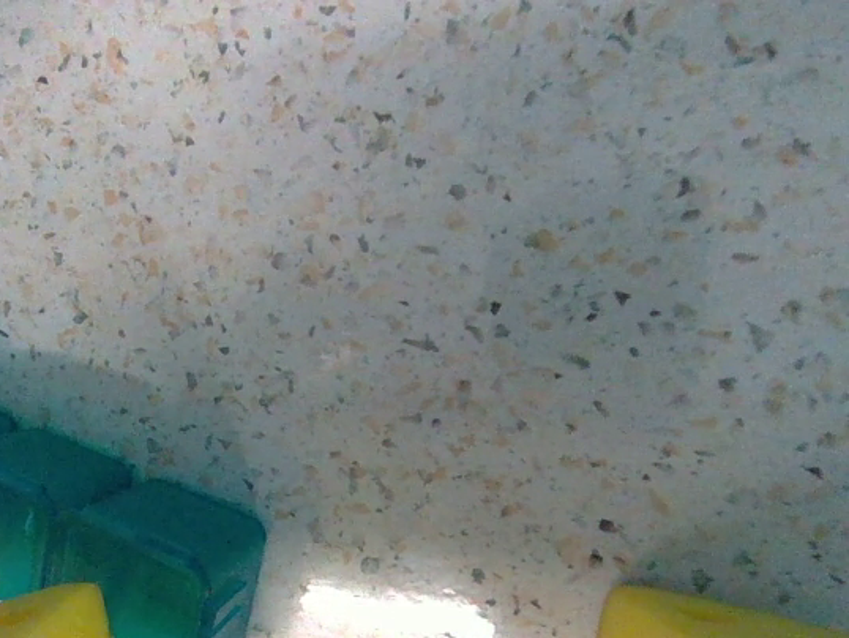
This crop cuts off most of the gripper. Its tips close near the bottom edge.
<question>I need to center on the pill box located at [76, 537]. Shift left or right?</question>
<answer>I'm going with left.</answer>
<question>Up or down from the gripper's aim in the wrist cam: how far to the pill box located at [76, 537]? No need to be exact.</question>
<answer>Approximately 0.01 m up.</answer>
